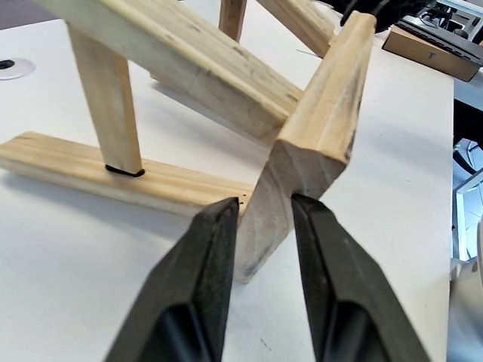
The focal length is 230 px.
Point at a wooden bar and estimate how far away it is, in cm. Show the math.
Pixel: (309, 156)
Opposite edges: (280, 133), (342, 170)
Apparent size = sqrt((342 - 280)**2 + (170 - 133)**2) = 72 px
Actual size ~ 2.6 cm
Distance = focal length * actual size / apparent size = 230 * 2.6 / 72 = 8.3 cm
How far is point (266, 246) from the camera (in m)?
0.126
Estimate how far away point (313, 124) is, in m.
0.089
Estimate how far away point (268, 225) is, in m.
0.114
